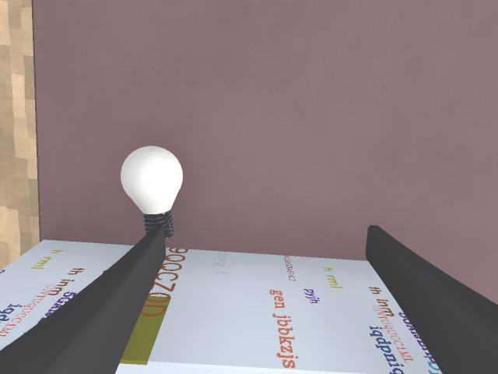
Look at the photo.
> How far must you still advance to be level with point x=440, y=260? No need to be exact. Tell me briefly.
Point x=440, y=260: 3 cm.
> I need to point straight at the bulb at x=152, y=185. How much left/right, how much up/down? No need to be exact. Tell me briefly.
5 cm to the left and 3 cm up, roughly.
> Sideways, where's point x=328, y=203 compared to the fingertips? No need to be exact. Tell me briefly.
About 4 cm to the right, I think.
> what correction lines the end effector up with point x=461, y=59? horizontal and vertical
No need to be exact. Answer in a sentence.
You'd go 10 cm to the right and 8 cm up.
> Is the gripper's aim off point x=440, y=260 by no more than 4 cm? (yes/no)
no
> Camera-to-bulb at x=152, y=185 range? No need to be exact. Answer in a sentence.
The depth is 16 cm.
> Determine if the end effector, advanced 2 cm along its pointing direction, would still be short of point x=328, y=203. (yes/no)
yes
